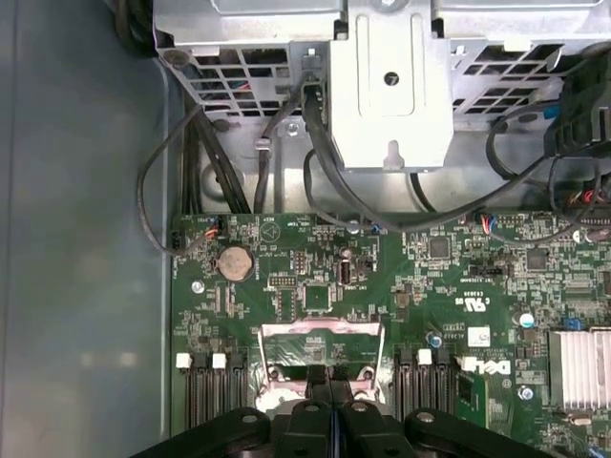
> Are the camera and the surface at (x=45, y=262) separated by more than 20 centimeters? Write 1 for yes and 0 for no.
0
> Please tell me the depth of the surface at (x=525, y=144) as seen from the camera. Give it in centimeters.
Roughly 24.4 centimeters from the viewpoint.
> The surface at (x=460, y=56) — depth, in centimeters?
It's about 16.5 centimeters away.
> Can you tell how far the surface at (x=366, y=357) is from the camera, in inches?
Estimated at 8.9 inches.
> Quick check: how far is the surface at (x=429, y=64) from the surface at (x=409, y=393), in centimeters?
I'd say 17.7 centimeters.
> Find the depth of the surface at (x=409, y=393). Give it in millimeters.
That's 221 millimeters.
